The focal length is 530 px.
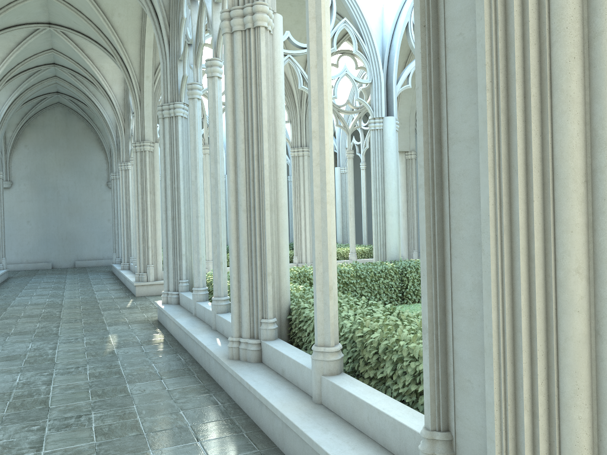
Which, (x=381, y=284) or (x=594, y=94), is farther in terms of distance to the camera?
(x=381, y=284)

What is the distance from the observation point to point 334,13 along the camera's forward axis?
11.1 m

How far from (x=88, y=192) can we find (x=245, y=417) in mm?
22915

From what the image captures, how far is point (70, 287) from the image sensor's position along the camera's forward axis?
16.3 meters

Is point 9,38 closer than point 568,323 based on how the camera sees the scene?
No

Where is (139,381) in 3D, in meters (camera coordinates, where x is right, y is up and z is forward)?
(-1.90, -1.79, 6.09)

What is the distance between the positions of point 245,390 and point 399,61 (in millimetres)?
13760

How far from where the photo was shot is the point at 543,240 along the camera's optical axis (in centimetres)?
202

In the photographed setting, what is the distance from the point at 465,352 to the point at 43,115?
26.3m

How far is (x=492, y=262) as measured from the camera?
6.73ft

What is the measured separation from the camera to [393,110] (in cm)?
1165

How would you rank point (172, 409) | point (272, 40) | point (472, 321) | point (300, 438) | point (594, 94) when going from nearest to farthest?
1. point (594, 94)
2. point (472, 321)
3. point (300, 438)
4. point (172, 409)
5. point (272, 40)

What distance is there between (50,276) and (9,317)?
10064 millimetres

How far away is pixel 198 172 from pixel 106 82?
10.9 meters

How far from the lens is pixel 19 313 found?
37.4 feet

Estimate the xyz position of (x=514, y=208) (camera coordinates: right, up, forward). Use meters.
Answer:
(0.82, 0.07, 2.03)

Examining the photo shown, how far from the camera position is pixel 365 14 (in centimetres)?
1136

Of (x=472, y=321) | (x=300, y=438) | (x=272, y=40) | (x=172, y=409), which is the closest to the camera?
(x=472, y=321)

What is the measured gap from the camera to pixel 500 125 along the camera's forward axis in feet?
6.69

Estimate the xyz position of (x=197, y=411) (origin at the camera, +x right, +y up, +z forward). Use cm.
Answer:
(-102, -177, 506)

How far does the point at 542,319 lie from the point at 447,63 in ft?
3.88

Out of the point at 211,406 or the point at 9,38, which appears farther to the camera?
the point at 9,38

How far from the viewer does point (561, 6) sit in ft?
6.43
